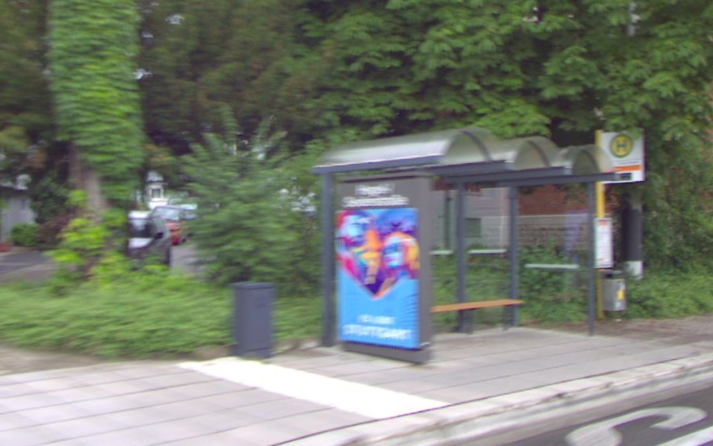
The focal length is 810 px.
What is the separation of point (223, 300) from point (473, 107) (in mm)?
7461

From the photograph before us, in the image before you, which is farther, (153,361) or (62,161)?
(62,161)

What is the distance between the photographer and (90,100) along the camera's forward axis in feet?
36.0

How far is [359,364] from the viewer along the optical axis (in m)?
9.08

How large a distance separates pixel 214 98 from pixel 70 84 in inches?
111

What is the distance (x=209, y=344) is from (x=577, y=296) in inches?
335

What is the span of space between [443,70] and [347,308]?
281 inches

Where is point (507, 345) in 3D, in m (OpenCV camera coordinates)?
(1.96, 1.57, 11.15)

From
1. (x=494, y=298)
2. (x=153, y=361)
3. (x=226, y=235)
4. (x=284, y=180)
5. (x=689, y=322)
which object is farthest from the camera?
(x=689, y=322)

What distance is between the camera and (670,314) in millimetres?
16524

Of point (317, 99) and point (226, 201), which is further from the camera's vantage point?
point (317, 99)

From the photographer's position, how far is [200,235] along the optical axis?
11230 mm

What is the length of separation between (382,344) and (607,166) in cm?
773

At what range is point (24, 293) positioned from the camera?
1114 cm

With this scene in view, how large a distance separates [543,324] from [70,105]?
27.3 feet

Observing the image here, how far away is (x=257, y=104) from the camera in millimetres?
13712

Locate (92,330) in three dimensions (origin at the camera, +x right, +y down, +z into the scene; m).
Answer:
(-3.12, 1.22, 9.17)

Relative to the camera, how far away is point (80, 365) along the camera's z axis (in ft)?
27.2

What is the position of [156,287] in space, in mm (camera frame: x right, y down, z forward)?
(-2692, 839, 10531)

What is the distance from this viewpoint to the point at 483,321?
44.0 feet

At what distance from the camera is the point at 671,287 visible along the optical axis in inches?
711

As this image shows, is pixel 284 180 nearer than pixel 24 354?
No

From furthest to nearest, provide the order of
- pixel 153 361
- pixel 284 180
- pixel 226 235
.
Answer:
pixel 284 180 > pixel 226 235 > pixel 153 361
